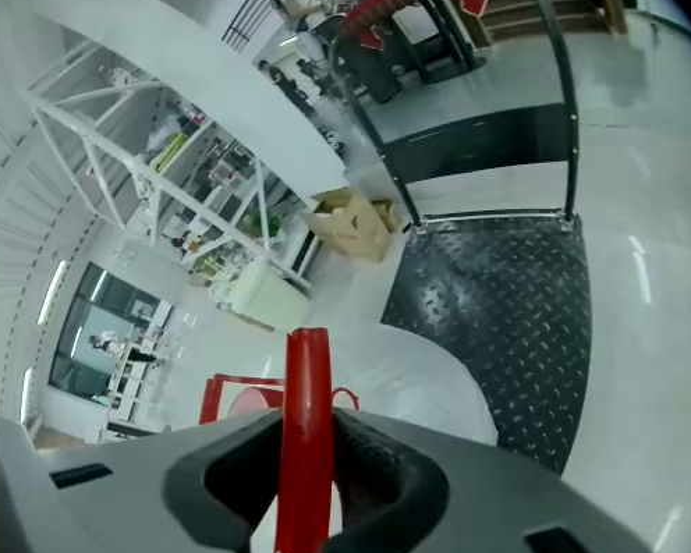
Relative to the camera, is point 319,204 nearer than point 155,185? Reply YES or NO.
NO.
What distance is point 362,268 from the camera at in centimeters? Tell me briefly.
Roughly 117 cm from the viewpoint.
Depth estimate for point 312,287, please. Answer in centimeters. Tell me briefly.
Somewhere near 133 cm.
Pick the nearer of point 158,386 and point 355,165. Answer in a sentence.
That's point 355,165.
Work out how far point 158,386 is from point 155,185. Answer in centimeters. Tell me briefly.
~399 cm
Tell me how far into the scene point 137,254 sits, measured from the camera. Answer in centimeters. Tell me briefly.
About 357 cm from the camera.
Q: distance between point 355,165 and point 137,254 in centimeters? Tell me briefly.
About 544 cm apart.
